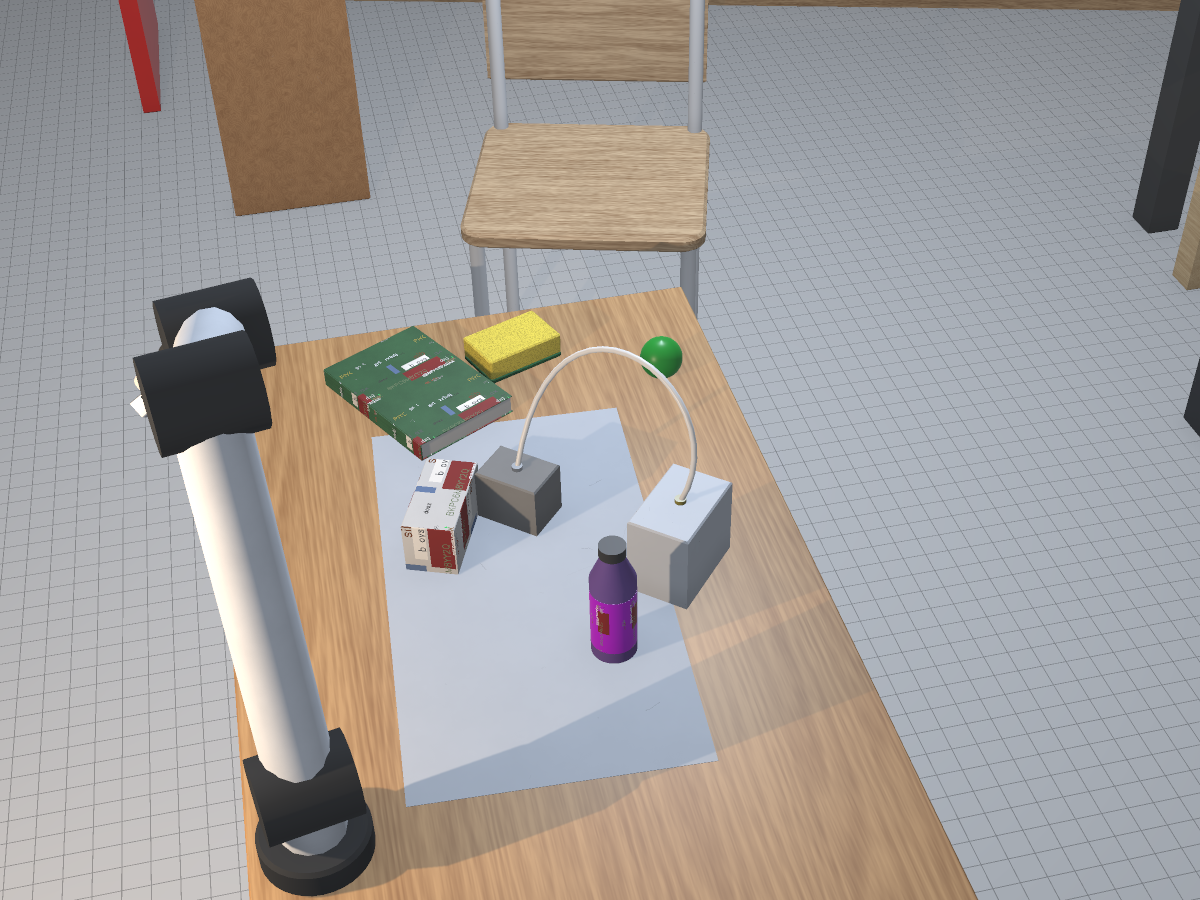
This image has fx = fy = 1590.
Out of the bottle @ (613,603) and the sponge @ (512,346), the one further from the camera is the sponge.
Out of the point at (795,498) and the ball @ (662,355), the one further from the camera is the point at (795,498).
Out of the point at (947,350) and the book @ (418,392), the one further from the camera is the point at (947,350).
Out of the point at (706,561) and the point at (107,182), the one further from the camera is the point at (107,182).
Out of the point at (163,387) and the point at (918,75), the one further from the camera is the point at (918,75).
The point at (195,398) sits 1.3 m from the camera.
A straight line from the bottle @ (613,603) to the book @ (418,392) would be 0.5 m long.
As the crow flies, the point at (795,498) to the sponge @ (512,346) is 1.0 m.
